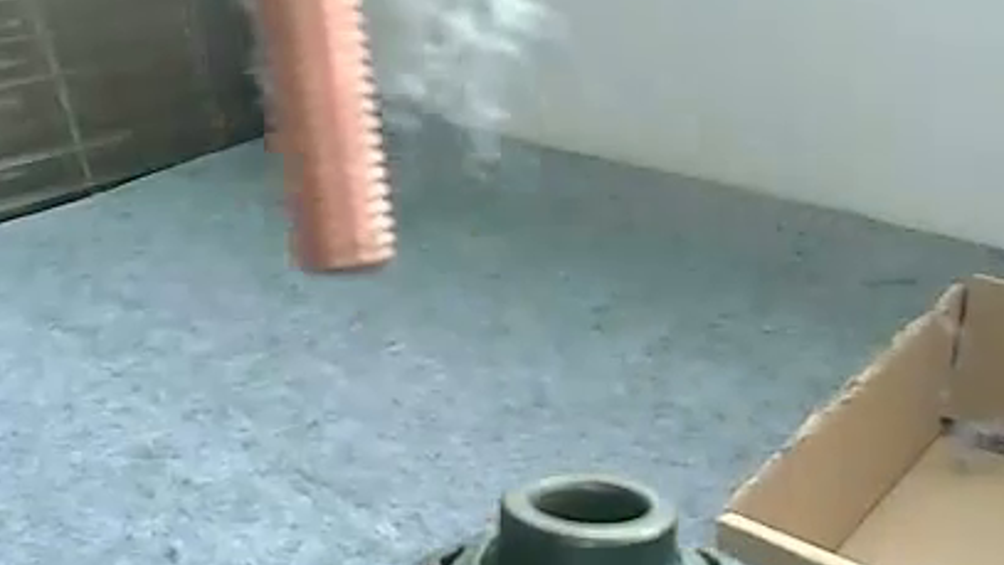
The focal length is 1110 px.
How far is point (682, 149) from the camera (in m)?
0.61
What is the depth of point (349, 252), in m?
0.11
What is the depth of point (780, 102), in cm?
55.3
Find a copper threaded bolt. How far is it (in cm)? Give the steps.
Location: (319, 102)
Edge pixels: (259, 60), (367, 47)
Apparent size = √((367 - 259)² + (60 - 47)²) = 109 px
Real size ≈ 1.0 cm
Distance = focal length × real size / apparent size = 1110 × 1.0 / 109 = 10.2 cm
